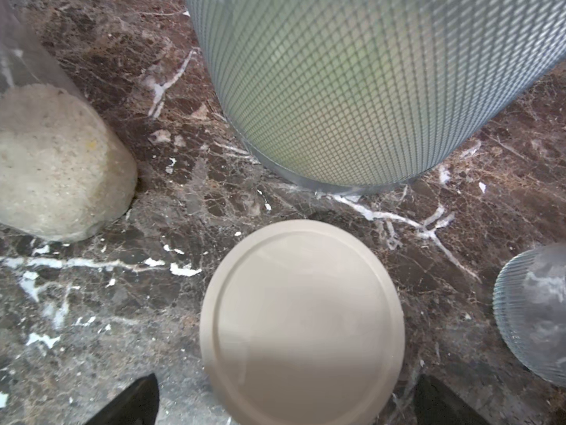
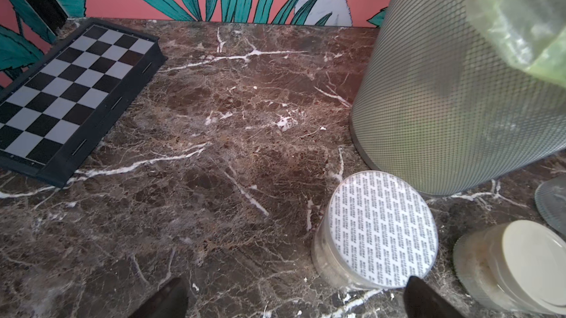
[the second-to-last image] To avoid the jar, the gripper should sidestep right.
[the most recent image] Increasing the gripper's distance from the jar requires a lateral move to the left.
